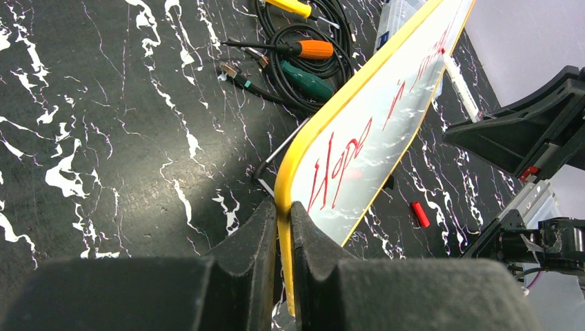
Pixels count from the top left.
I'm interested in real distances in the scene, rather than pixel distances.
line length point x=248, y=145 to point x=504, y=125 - 11.0 inches
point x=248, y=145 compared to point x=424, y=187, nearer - point x=248, y=145
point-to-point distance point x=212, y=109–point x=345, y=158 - 9.1 inches
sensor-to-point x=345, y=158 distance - 7.2 inches
